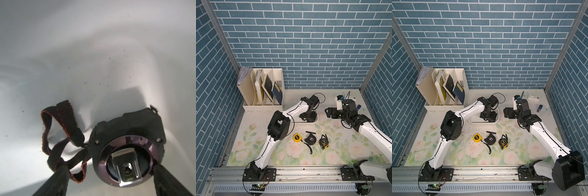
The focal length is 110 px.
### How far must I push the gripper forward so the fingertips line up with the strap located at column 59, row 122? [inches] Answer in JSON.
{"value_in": 0.8}

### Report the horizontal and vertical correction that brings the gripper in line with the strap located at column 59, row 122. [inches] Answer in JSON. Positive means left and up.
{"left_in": 1.8, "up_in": 1.2}

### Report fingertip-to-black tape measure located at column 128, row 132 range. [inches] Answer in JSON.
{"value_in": 1.4}

